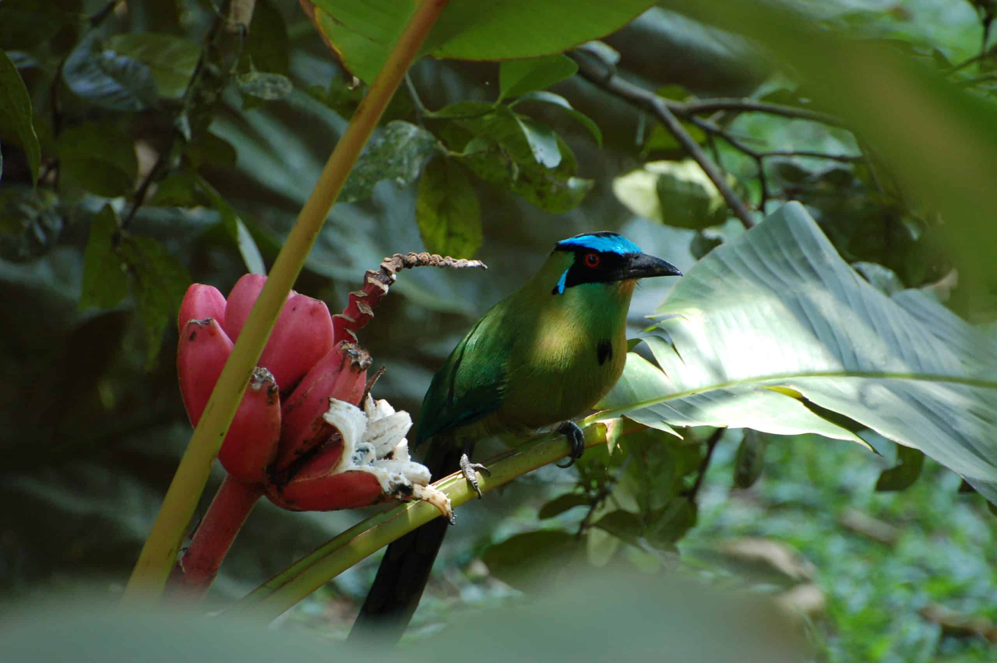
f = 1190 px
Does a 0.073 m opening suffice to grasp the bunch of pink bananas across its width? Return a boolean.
False
